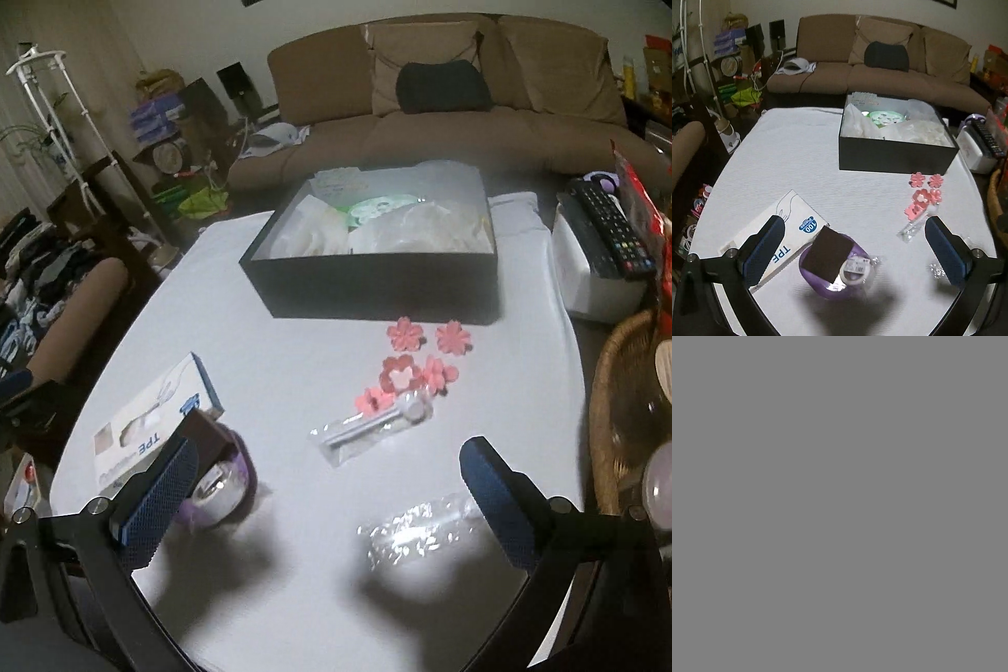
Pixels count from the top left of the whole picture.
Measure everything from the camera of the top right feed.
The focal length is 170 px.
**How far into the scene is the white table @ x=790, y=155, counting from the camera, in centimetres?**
50.8 cm

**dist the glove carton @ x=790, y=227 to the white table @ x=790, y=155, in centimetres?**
24.1 cm

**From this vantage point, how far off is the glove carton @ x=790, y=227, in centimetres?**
33.7 cm

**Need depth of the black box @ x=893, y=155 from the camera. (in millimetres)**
407 mm

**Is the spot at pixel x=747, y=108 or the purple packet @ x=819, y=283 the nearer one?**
the purple packet @ x=819, y=283

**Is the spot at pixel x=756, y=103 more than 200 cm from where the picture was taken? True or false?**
false

